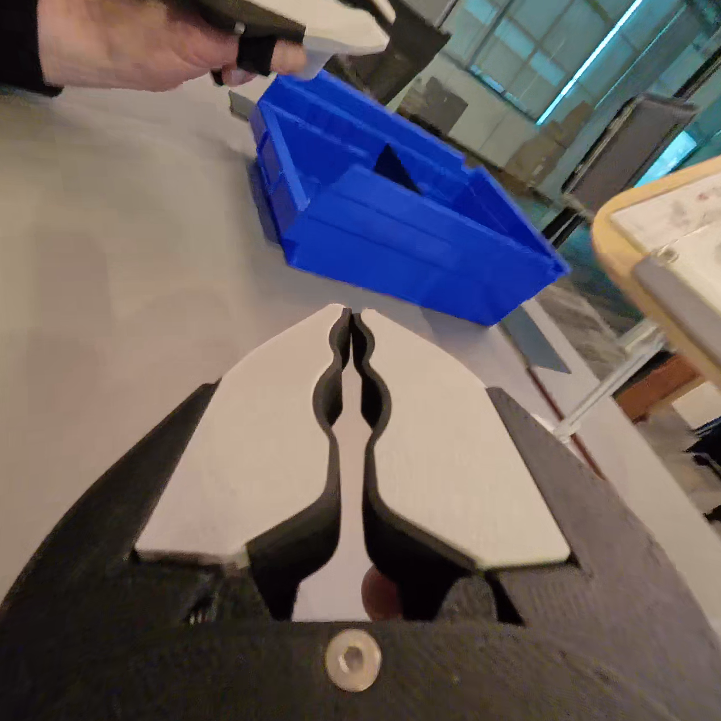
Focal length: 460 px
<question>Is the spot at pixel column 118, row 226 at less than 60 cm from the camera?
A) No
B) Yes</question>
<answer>B</answer>
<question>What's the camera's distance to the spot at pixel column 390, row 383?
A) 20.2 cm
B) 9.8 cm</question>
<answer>B</answer>
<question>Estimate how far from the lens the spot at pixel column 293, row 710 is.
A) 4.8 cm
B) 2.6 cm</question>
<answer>A</answer>
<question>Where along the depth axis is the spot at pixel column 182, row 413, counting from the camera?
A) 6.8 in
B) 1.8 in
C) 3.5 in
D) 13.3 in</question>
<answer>C</answer>
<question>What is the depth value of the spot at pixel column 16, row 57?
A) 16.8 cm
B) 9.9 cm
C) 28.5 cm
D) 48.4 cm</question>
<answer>C</answer>
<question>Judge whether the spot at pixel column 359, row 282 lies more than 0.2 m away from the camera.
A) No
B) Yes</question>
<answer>B</answer>
